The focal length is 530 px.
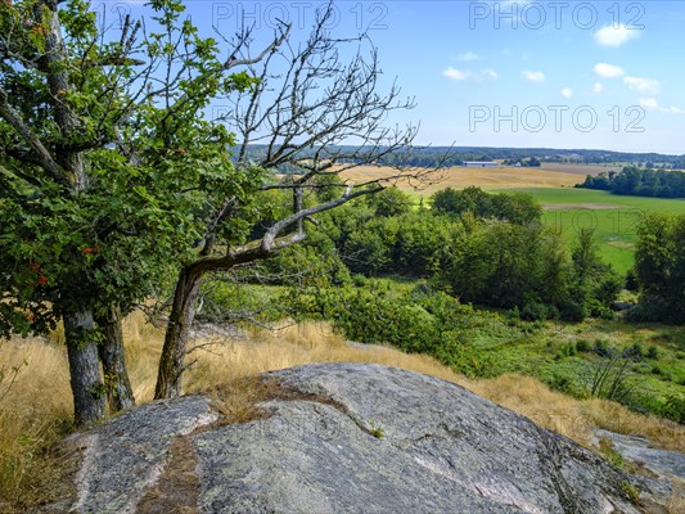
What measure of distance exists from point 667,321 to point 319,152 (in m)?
64.5

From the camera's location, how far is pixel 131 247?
5.36m

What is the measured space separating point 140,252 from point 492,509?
3847 mm

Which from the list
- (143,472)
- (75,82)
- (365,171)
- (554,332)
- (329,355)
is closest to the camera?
(143,472)

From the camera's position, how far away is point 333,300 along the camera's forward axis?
25.3ft

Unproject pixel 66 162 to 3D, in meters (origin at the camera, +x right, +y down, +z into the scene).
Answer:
(-2.83, -0.97, 5.36)

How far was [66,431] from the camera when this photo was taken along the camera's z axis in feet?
17.2

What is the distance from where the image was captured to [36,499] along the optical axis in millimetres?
3133

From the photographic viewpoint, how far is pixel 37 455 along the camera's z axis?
147 inches

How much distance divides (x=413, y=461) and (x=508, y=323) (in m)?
56.9

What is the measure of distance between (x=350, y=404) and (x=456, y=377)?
469 inches

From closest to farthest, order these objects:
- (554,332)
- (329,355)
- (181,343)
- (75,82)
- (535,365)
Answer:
(75,82) → (181,343) → (329,355) → (535,365) → (554,332)

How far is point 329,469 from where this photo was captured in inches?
136

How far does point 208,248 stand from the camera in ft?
20.4

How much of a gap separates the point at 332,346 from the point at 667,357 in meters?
44.5

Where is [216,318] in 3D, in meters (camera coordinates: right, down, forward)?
(-1.77, 0.86, 7.36)

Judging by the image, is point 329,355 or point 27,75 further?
point 329,355

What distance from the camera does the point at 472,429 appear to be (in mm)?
4572

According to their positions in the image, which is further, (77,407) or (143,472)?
(77,407)

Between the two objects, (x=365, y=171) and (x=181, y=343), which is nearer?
(x=181, y=343)

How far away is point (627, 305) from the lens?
63265mm

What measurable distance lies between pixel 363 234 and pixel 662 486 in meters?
64.7

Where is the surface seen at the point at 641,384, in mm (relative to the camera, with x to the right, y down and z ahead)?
(21059, 8994, 37151)
